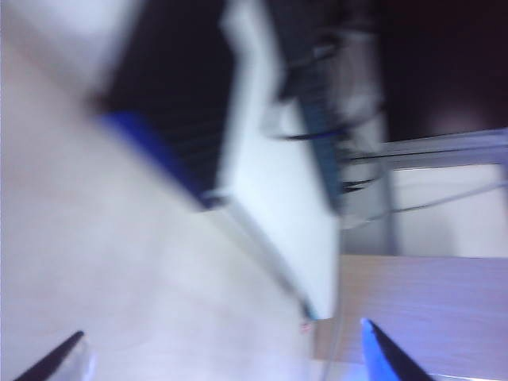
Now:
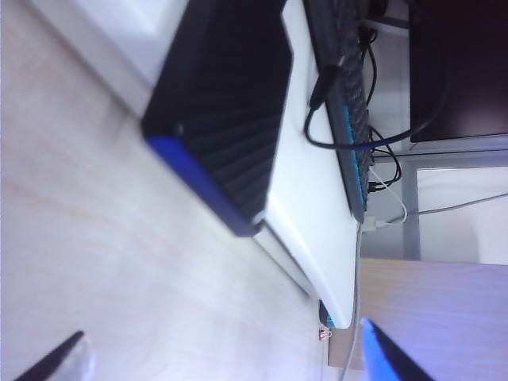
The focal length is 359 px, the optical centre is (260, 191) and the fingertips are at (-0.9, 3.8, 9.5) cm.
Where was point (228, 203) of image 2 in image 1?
[192, 172]
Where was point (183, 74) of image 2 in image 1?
[141, 63]
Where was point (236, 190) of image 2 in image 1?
[199, 162]
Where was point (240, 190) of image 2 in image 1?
[203, 162]
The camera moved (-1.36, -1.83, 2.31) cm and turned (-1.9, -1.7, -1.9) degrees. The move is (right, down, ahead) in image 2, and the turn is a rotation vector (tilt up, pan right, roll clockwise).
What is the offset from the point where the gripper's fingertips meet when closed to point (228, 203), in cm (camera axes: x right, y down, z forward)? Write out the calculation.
In image 1: (192, 172)
Lens distortion: small
Without the rotation = (192, 172) rotated by (1.9, 1.7, 1.9) degrees = (204, 158)
Shift in y = 158 − 203 = -45 px
Pixels from centre = 158 − 191 = -33 px
Depth = (focal length × move down − pixels from centre × move ahead) / shift = (359 × (-1.83) − (-33) × 2.31) / (-45) = (-656.97 − (-76.23)) / (-45) = -580.74 / (-45) = 12.9 cm
Right of the camera = (x − centre x) × depth / focal length = (228 − 260) × 12.9 / 359 = -1.1 cm
Down from the camera = (y − centre y) × depth / focal length = (203 − 191) × 12.9 / 359 = 0.4 cm
From the fingertips = (right, down, depth) − fingertips = (-1.1, 0.4, 12.9) − (-0.9, 3.8, 9.5) = (-0.2, -3.4, 3.4) cm
Between the fingers? no
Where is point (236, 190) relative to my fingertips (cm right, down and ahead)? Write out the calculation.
In image 1: (199, 162)
Lens distortion: small
Without the rotation = (199, 162) rotated by (1.9, 1.7, 1.9) degrees = (211, 148)
Shift in y = 148 − 190 = -42 px
Pixels from centre = 148 − 191 = -43 px
Depth = (focal length × move down − pixels from centre × move ahead) / shift = (359 × (-1.83) − (-43) × 2.31) / (-42) = (-656.97 − (-99.33)) / (-42) = -557.64 / (-42) = 13.3 cm
Right of the camera = (x − centre x) × depth / focal length = (236 − 260) × 13.3 / 359 = -0.9 cm
Down from the camera = (y − centre y) × depth / focal length = (190 − 191) × 13.3 / 359 = 0.0 cm
From the fingertips = (right, down, depth) − fingertips = (-0.9, 0.0, 13.3) − (-0.9, 3.8, 9.5) = (0.0, -3.8, 3.8) cm
Between the fingers? no
